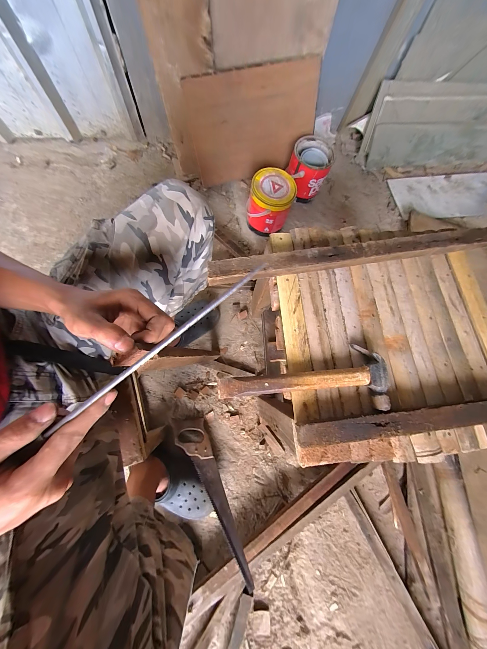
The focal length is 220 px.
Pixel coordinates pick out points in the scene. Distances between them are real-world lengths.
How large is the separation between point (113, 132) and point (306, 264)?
104.8cm

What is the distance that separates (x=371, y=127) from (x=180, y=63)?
0.825 m

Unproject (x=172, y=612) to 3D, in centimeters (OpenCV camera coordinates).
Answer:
(-10.5, 43.1, 32.1)

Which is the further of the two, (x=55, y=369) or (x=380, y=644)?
(x=380, y=644)

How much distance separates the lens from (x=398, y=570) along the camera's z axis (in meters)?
0.604

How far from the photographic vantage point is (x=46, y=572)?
9.58 inches

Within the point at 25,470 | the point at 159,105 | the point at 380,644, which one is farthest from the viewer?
the point at 159,105

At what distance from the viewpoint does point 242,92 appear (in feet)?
2.239

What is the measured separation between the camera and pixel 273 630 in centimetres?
57.2

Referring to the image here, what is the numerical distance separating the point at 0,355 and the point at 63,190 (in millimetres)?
844

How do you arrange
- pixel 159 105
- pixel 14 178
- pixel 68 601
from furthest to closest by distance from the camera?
pixel 14 178 → pixel 159 105 → pixel 68 601

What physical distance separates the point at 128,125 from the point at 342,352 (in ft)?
3.728

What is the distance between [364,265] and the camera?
38.4cm

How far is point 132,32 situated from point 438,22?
1.060 m

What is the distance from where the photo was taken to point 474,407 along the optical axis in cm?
30.9

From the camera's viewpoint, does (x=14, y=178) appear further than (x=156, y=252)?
Yes

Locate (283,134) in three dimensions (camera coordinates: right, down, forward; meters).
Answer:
(0.153, -0.731, 0.826)

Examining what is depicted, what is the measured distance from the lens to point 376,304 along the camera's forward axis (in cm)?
36.9

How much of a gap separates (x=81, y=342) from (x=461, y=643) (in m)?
1.155

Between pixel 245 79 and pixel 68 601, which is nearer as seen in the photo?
pixel 68 601

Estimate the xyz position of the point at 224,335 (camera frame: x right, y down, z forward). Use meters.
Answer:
(-0.069, 0.039, 0.767)

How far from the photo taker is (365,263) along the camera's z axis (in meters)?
0.379

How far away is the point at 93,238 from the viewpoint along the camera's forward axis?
32.5 cm
